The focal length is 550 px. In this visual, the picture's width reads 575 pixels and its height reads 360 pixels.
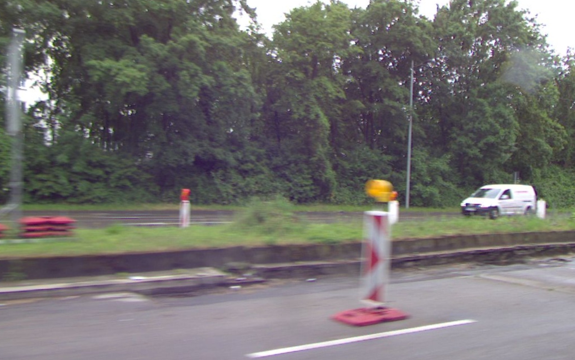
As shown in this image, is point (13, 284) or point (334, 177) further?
point (334, 177)

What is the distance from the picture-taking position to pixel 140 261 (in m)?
8.79

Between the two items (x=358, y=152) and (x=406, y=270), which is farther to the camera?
(x=358, y=152)

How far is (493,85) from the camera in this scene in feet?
136

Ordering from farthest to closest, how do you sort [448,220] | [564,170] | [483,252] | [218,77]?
[564,170] → [218,77] → [448,220] → [483,252]

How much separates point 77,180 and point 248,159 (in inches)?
410

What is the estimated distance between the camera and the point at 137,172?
32568 mm

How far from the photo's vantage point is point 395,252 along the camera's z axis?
11.8m

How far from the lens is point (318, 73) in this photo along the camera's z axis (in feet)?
115

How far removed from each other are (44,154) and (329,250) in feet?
71.8

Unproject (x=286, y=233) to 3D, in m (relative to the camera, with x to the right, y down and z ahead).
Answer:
(-0.02, 1.05, 11.15)

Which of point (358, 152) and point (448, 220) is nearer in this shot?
point (448, 220)

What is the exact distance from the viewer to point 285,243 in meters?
10.5

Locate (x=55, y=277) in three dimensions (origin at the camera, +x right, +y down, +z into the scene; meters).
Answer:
(-3.42, 1.38, 7.78)

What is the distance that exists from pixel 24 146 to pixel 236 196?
1168 cm

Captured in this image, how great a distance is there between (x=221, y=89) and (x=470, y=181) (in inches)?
920

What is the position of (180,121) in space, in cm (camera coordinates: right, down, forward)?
(-592, -307, 2968)

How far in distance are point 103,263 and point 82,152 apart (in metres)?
20.5

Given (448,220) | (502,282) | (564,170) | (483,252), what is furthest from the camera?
(564,170)

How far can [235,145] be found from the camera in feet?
110

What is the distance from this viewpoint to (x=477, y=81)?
159 feet

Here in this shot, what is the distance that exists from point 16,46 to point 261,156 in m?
25.5

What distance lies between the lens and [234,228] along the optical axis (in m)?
11.3
